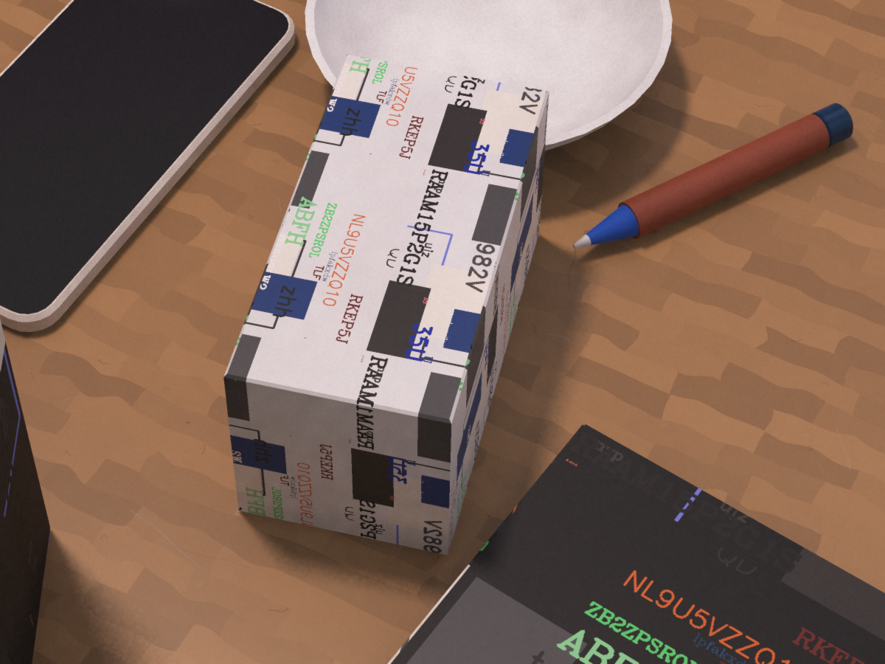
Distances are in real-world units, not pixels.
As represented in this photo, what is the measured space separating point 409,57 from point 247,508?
191 mm

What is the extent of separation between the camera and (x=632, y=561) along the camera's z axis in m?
0.616

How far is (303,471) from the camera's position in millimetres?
618

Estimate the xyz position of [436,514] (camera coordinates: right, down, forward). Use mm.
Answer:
(-2, 52, 619)

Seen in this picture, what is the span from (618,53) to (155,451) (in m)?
0.216

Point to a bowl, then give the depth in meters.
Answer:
(509, 47), 0.757 meters

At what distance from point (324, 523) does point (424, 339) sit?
7.3 centimetres

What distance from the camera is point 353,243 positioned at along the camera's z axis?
619 mm

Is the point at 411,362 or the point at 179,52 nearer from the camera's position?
the point at 411,362

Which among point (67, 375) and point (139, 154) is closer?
point (67, 375)

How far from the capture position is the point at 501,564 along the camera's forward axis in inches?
24.21

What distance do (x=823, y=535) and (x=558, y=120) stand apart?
17.7 centimetres

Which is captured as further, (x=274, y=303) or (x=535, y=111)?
(x=535, y=111)

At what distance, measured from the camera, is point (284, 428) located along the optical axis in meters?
0.603

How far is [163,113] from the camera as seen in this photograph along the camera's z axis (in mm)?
730

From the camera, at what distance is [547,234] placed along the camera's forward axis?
711 mm

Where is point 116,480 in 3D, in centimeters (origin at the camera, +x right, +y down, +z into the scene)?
(-9.7, 4.4, 65.0)

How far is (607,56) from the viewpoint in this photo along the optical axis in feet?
2.455
